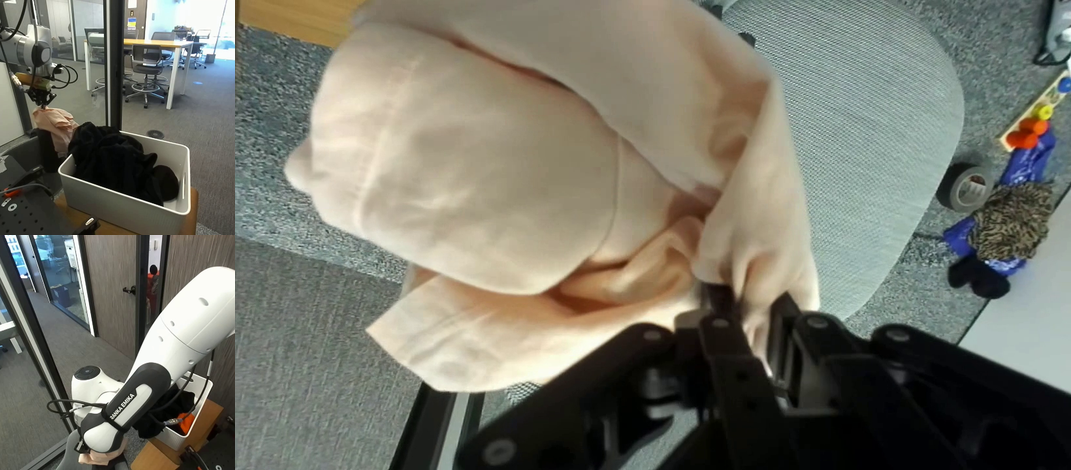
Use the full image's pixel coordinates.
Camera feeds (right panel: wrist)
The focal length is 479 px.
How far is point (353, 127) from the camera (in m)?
0.15
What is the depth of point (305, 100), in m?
0.98
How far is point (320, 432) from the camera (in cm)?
131.3
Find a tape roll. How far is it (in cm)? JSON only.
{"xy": [967, 187], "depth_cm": 135.8}
